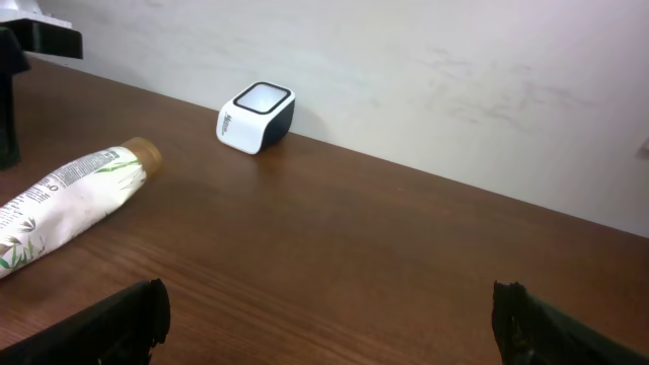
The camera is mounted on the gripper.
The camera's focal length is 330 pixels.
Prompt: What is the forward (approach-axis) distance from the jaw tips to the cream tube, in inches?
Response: 8.1 in

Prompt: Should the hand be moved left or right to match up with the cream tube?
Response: left

